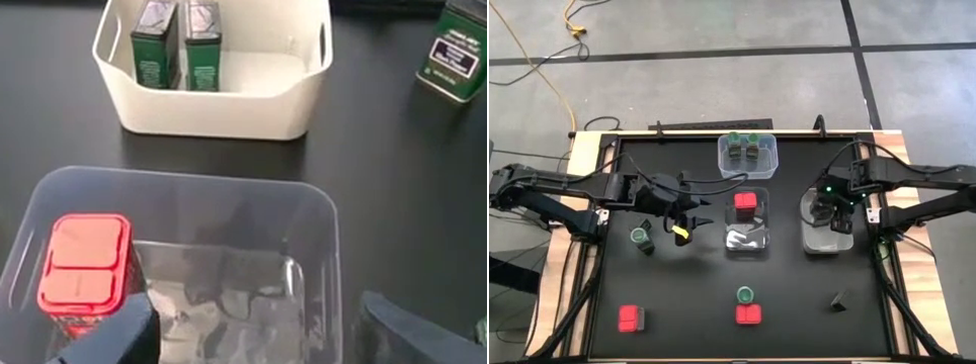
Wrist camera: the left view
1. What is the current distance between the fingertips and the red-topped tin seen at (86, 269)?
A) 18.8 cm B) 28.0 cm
A
